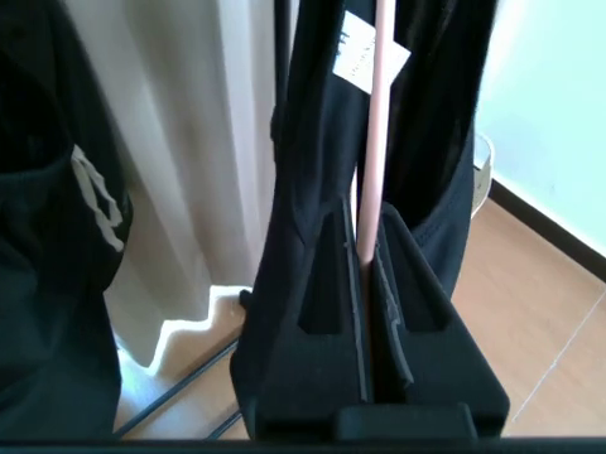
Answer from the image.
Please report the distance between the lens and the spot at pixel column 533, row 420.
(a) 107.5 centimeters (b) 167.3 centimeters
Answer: a
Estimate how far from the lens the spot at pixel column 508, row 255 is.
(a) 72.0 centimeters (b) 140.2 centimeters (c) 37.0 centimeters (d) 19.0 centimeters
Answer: b
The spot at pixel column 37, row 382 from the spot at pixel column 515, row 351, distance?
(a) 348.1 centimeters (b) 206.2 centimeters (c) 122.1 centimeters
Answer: c
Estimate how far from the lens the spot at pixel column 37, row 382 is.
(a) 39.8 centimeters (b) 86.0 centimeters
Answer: a
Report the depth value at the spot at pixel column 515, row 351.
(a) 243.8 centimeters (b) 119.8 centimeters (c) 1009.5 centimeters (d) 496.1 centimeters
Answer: b
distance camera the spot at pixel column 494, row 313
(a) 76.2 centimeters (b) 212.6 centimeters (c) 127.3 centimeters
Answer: c
